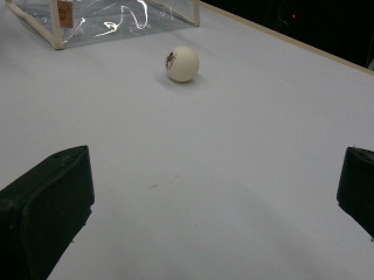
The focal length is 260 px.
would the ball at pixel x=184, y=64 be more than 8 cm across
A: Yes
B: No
B: No

